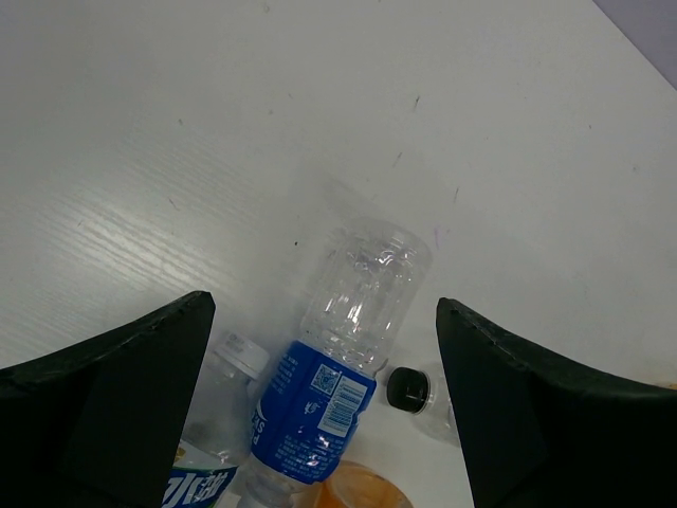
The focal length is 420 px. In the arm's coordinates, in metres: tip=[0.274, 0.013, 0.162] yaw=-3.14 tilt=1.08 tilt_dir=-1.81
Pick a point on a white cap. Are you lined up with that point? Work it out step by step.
White cap: at (234, 348)
Going straight down, the gripper lands at: (240, 310)
Offset right in the picture ~ -0.011 m
Offset up in the picture ~ -0.022 m
Picture right, in the arm's axes = (cos(yaw), sin(yaw)) = (cos(-3.14), sin(-3.14)) = (-1.000, -0.002)
Picture up, in the arm's axes = (-sin(yaw), cos(yaw)) = (0.002, -1.000)
Move = offset right * picture right + offset up * picture up = -0.011 * (-1.000, -0.002) + (-0.022) * (0.002, -1.000) = (0.011, 0.022) m
Goal = tip + move = (0.274, 0.013) + (0.011, 0.022) = (0.285, 0.035) m
Distance to move = sqrt(0.011**2 + 0.022**2) = 0.025 m
Lined up (within 0.02 m)? 0.025 >= 0.02, so no
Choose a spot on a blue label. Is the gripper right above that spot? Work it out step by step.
Blue label: at (313, 401)
Going straight down, the gripper lands at: (240, 310)
Offset right in the picture ~ 0.033 m
Offset up in the picture ~ -0.052 m
Picture right, in the arm's axes = (cos(yaw), sin(yaw)) = (cos(-3.14), sin(-3.14)) = (-1.000, -0.002)
Picture up, in the arm's axes = (-sin(yaw), cos(yaw)) = (0.002, -1.000)
Move = offset right * picture right + offset up * picture up = 0.033 * (-1.000, -0.002) + (-0.052) * (0.002, -1.000) = (-0.033, 0.052) m
Goal = tip + move = (0.274, 0.013) + (-0.033, 0.052) = (0.241, 0.065) m
Distance to move = sqrt((-0.033)**2 + 0.052**2) = 0.062 m
Lined up (within 0.02 m)? 0.062 >= 0.02, so no
